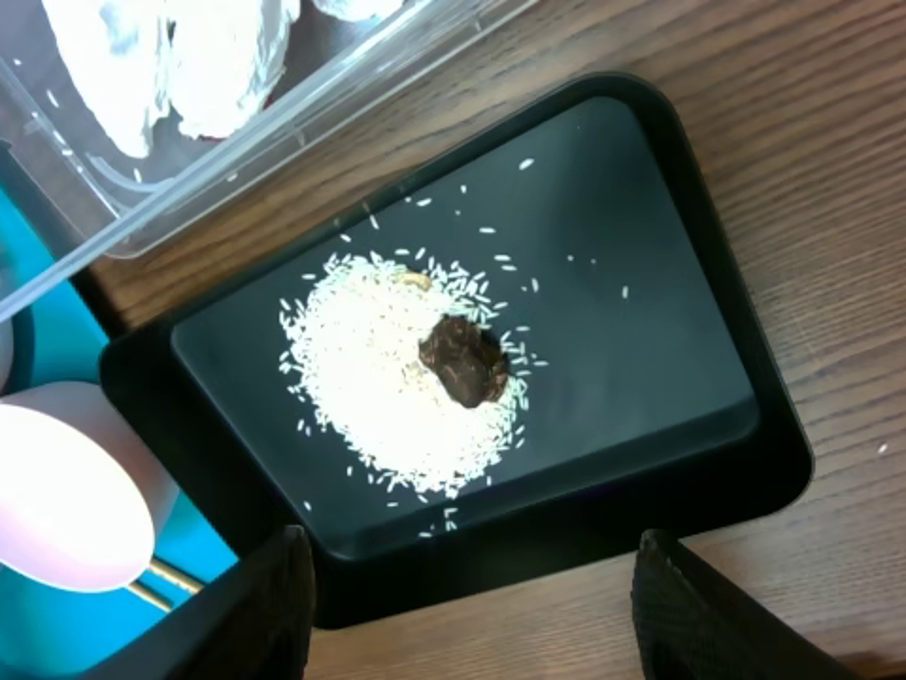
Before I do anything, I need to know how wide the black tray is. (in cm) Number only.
19.2
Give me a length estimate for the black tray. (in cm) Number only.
27.4
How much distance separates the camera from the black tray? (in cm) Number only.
28.8
